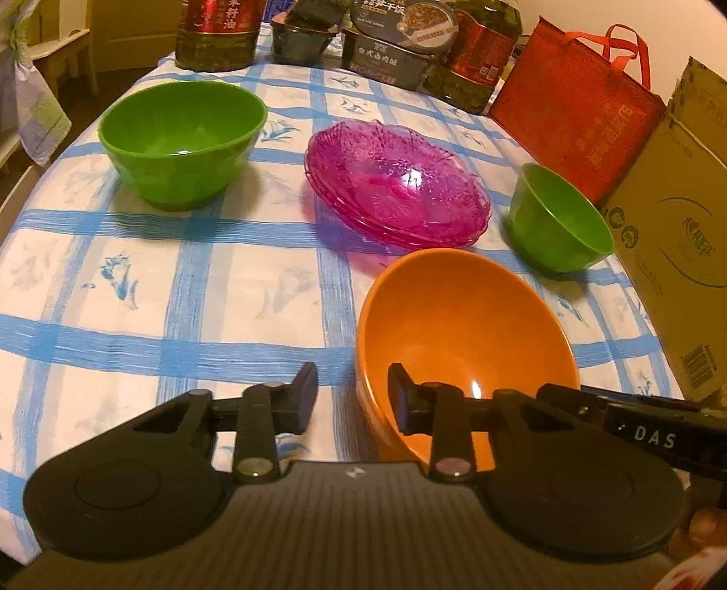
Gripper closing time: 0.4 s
How far from the camera would you say the spot at [629, 185] is?
=> 0.442 metres
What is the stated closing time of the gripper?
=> 0.4 seconds.
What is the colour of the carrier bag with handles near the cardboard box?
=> Red or reddish orange.
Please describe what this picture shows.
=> The picture shows a black gripper in front of several colourful bowls on a table with a blue and white checked covering, with bottles, food containers, a bag and a cardboard box around them.
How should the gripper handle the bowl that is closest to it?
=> It should grasp the bowl gently by its rim and keep it steady while lifting.
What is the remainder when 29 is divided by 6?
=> The remainder is 5.
